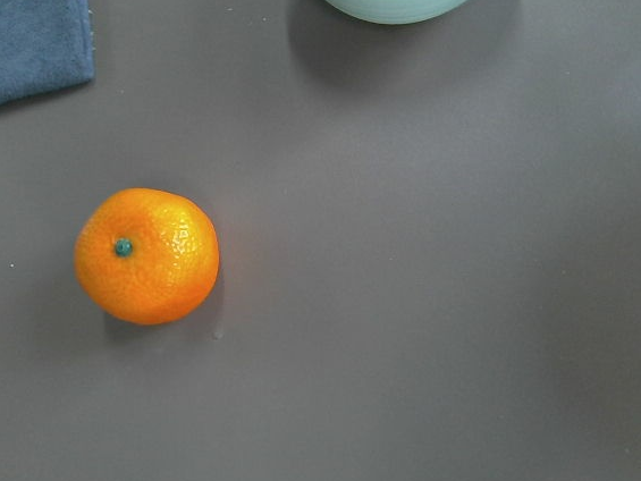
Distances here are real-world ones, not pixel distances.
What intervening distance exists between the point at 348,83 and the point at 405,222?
0.09 m

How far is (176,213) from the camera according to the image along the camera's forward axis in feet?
0.85

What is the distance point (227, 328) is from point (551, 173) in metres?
0.19

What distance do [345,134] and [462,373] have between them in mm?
146

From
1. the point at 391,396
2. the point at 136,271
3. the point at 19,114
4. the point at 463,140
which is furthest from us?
the point at 19,114

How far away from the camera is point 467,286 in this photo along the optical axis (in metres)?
0.28

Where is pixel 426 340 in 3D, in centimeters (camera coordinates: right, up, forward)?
(5.5, -5.2, 27.3)

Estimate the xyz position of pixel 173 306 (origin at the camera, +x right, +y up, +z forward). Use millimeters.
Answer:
(-73, -33, 260)

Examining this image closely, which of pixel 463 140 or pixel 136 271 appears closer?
pixel 136 271

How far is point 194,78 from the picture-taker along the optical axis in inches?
12.98

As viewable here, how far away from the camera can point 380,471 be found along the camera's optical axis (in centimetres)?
26.4

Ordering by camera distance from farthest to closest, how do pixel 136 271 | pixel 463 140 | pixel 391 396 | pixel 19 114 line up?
pixel 19 114
pixel 463 140
pixel 391 396
pixel 136 271

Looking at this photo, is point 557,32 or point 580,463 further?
point 557,32

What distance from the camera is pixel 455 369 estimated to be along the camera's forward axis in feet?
0.88

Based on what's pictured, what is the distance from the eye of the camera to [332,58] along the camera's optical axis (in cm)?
31.7

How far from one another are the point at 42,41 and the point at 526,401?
36.3 centimetres

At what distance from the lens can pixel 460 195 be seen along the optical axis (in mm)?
286

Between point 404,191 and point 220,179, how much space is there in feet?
0.35

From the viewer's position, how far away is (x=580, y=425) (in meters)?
0.25

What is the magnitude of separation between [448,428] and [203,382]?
0.13 m

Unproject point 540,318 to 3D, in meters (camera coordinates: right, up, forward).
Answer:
(0.111, -0.039, 0.267)

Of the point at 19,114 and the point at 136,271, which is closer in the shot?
the point at 136,271

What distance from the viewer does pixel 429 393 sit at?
26.8cm
